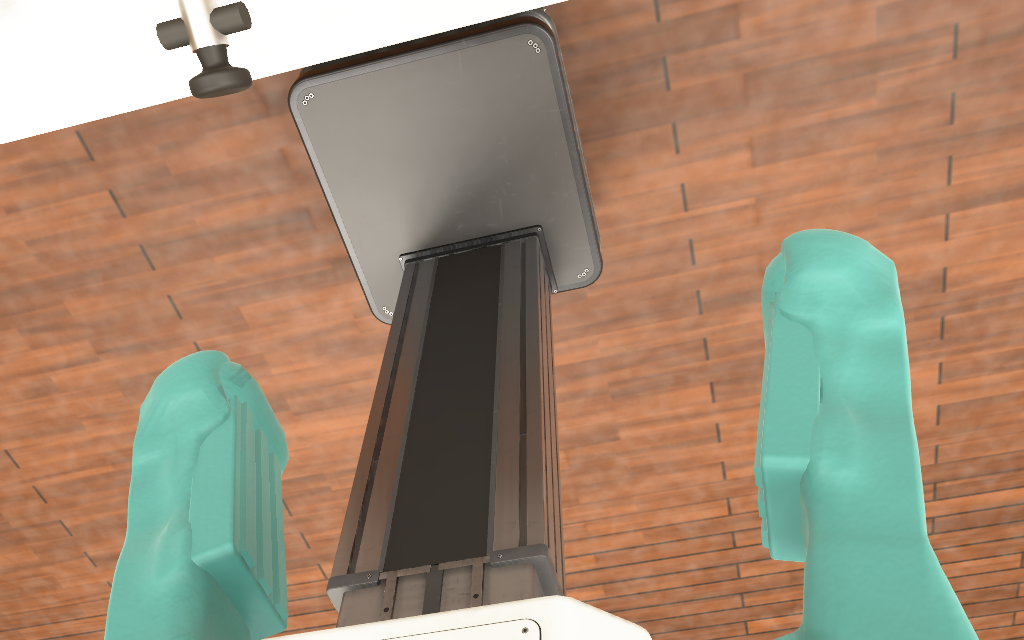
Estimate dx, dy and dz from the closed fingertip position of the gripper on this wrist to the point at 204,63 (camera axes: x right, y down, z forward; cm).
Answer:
(-18.0, -15.5, 36.2)

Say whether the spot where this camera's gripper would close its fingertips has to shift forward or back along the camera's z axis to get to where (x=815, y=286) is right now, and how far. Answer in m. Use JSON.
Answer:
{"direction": "back", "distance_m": 0.023}

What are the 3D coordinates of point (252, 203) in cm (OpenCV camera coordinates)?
(-49.3, -22.1, 157.3)

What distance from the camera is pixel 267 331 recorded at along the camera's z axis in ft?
5.696

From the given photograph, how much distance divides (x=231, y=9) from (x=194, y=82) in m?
0.047

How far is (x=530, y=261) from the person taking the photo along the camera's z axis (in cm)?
124.6

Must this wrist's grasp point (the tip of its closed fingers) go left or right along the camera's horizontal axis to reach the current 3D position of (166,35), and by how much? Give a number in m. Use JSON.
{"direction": "left", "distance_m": 0.201}

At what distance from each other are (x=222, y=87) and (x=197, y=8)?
46 millimetres

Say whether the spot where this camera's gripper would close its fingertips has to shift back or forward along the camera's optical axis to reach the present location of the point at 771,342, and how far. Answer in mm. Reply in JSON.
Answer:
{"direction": "back", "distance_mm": 25}

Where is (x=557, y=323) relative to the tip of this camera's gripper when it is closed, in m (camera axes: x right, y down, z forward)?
(0.095, 0.003, 1.594)

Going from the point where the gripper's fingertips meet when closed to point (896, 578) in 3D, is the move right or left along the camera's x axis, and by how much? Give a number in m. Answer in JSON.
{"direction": "right", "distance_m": 0.033}

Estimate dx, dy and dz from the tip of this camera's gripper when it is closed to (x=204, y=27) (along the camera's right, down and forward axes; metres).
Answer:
(-0.177, -0.173, 0.354)

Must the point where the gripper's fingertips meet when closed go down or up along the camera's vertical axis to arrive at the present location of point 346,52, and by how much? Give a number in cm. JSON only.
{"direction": "up", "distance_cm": 22.2}

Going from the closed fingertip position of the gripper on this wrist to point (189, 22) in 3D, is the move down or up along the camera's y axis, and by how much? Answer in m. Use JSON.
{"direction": "up", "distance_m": 0.176}

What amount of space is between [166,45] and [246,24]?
0.163ft

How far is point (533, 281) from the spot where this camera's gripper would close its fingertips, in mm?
1074

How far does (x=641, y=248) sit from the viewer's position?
1617 mm

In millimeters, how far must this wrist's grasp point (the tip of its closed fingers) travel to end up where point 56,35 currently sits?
696

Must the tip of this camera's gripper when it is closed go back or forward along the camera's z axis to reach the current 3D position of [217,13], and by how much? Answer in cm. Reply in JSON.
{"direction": "forward", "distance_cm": 35.5}

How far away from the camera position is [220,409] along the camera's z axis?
0.365ft
